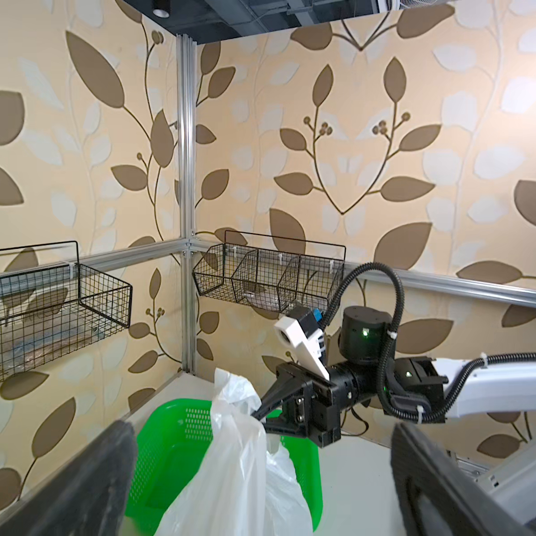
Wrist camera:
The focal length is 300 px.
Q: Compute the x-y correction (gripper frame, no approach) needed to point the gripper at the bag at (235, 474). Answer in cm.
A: left 2 centimetres, then down 12 centimetres
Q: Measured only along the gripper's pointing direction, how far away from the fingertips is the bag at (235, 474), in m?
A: around 0.06 metres
